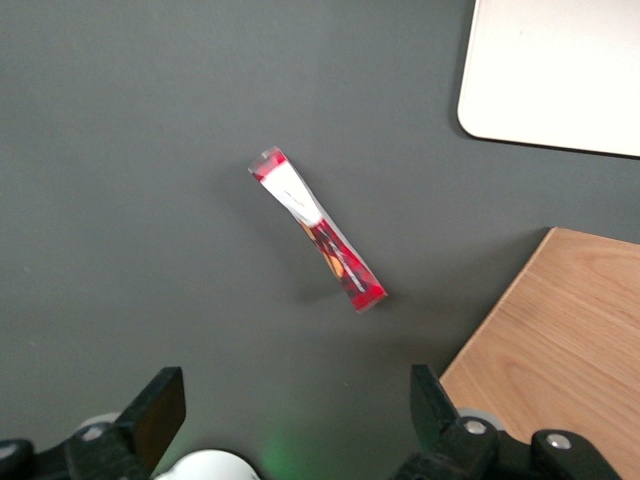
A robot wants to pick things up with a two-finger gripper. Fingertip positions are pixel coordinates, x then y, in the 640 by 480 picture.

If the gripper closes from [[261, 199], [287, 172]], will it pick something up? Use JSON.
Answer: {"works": false, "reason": "finger_hits_object"}

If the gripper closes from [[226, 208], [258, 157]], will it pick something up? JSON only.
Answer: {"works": false, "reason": "finger_hits_object"}

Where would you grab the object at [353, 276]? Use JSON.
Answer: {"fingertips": [[304, 243], [338, 218]]}

